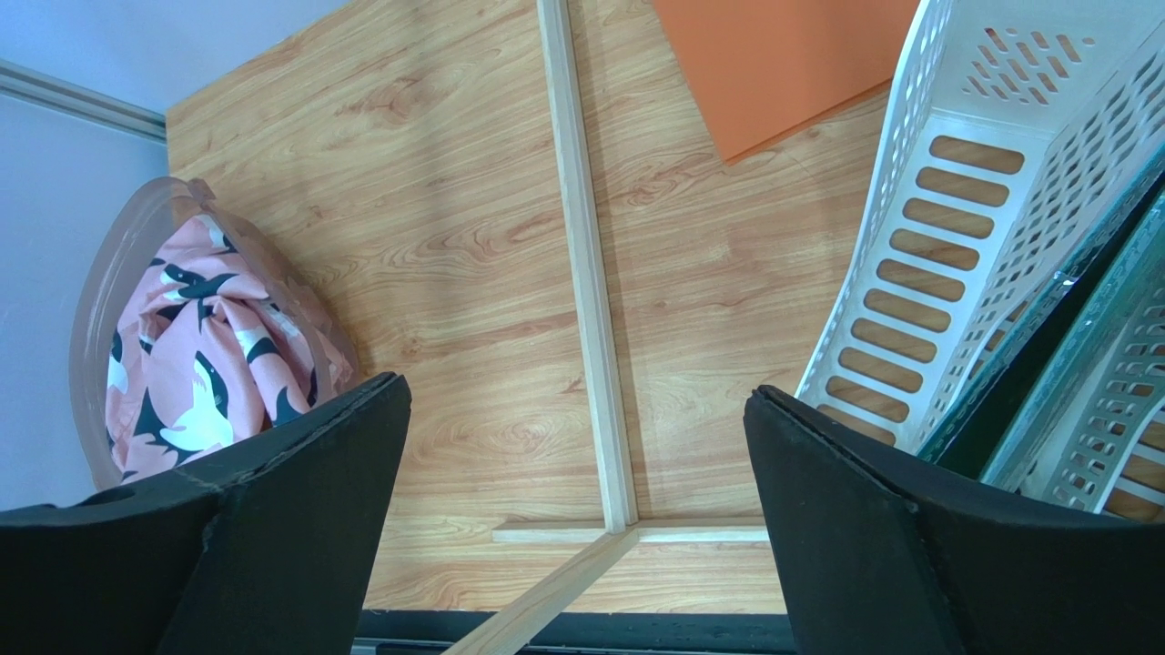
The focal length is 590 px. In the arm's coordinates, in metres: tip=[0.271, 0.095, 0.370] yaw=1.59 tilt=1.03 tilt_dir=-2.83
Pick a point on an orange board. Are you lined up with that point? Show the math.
Orange board: at (783, 57)
Where the gripper would land if lowered vertically: (771, 381)
Error right in the image: about 0.021 m
Error up in the image: about 0.255 m
Image right, in the arm's axes = (cos(yaw), sin(yaw)) = (cos(1.59), sin(1.59)) = (-0.019, 1.000)
Image up, in the arm's axes = (-sin(yaw), cos(yaw)) = (-1.000, -0.019)
Move = error right * image right + error up * image up = 0.021 * (-0.019, 1.000) + 0.255 * (-1.000, -0.019) = (-0.255, 0.016) m
New position = tip + move = (0.271, 0.095) + (-0.255, 0.016) = (0.016, 0.111) m
Length of the move = sqrt((-0.255)^2 + 0.016^2) = 0.256 m
Lined up (within 0.02 m)? 0.256 >= 0.02, so no
